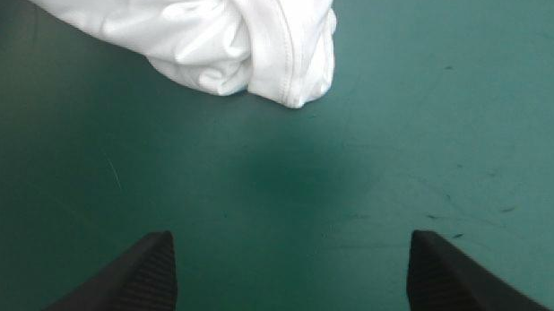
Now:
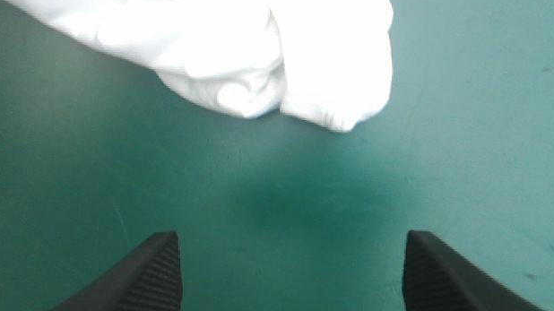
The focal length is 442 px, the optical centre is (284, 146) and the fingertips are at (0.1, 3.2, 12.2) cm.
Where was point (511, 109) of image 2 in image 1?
[423, 95]
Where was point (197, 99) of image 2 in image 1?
[181, 80]
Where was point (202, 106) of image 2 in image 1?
[185, 85]
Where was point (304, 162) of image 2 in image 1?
[265, 131]
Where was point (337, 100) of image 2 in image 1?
[291, 84]
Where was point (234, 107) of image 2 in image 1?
[211, 87]
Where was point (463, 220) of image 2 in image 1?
[384, 176]
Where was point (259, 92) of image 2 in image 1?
[231, 77]
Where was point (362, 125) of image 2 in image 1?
[311, 104]
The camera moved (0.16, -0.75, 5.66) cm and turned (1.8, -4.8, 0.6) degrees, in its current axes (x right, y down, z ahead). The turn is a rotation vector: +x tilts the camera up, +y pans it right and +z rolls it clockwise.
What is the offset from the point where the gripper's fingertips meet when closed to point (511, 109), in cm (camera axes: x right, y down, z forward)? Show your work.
In image 1: (423, 95)
Lens distortion: small
With the camera's turn undone = (423, 95) rotated by (-1.8, 4.8, -0.6) degrees = (464, 106)
Disparity in x = 464 - 511 = -47 px
Pixels from centre = 464 - 284 = 180 px
Depth = (focal length * move right - pixels from centre * move ahead) / disparity = (442 * 0.16 - 180 * 5.66) / (-47) = (70.72 - 1018.8) / (-47) = -948.08 / (-47) = 20.2 cm
Right of the camera = (x - centre x) * depth / focal length = (511 - 284) * 20.2 / 442 = 10.4 cm
Down from the camera = (y - centre y) * depth / focal length = (109 - 146) * 20.2 / 442 = -1.7 cm
Offset = (right, down, depth) - fingertips = (10.4, -1.7, 20.2) - (0.1, 3.2, 12.2) = (10.3, -4.9, 8.0) cm
Would closing now pinch that exact spot? no
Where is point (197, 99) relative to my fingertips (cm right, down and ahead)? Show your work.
In image 1: (181, 80)
Lens distortion: small
With the camera's turn undone = (181, 80) rotated by (-1.8, 4.8, -0.6) degrees = (219, 96)
Disparity in x = 219 - 197 = 22 px
Pixels from centre = 219 - 284 = -65 px
Depth = (focal length * move right - pixels from centre * move ahead) / disparity = (442 * 0.16 - (-65) * 5.66) / 22 = (70.72 - (-367.9)) / 22 = 438.62 / 22 = 19.9 cm
Right of the camera = (x - centre x) * depth / focal length = (197 - 284) * 19.9 / 442 = -3.9 cm
Down from the camera = (y - centre y) * depth / focal length = (99 - 146) * 19.9 / 442 = -2.1 cm
Offset = (right, down, depth) - fingertips = (-3.9, -2.1, 19.9) - (0.1, 3.2, 12.2) = (-4.0, -5.3, 7.7) cm
Would closing now pinch that exact spot? no
